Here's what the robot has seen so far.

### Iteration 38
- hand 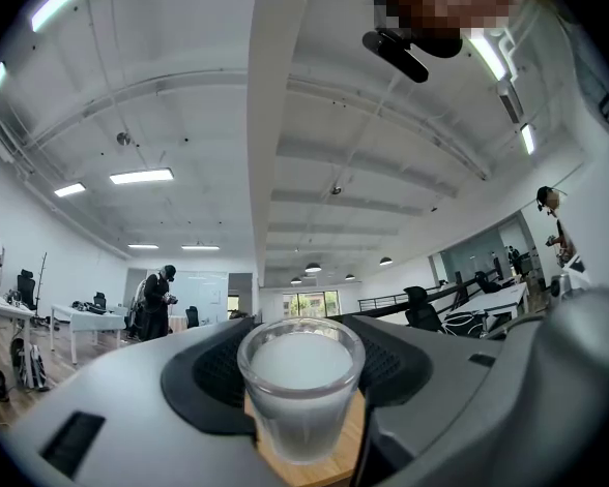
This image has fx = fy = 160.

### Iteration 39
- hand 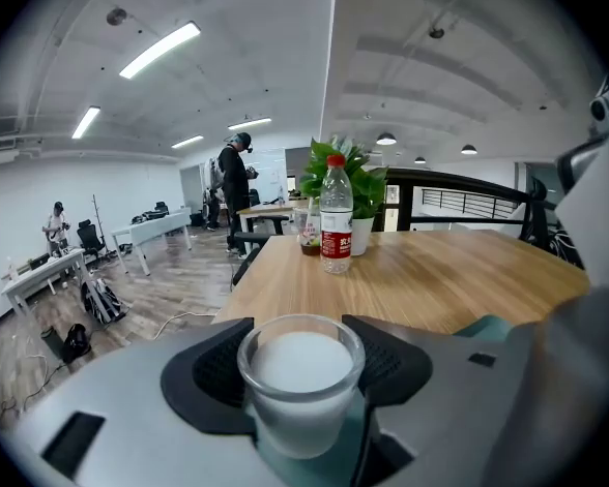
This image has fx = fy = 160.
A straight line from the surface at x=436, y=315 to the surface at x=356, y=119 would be 645 cm long.
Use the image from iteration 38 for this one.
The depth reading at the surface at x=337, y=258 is 806 cm.
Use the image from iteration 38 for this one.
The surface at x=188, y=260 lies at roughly 511 cm from the camera.
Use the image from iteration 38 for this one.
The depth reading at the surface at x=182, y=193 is 319 cm.
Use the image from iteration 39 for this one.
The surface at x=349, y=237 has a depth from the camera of 29 cm.
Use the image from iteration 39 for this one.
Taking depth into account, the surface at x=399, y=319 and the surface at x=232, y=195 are 192 cm apart.
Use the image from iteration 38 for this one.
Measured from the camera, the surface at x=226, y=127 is 203 cm away.
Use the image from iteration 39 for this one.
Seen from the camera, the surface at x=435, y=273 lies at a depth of 28 cm.
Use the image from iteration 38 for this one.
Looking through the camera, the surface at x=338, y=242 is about 670 cm away.
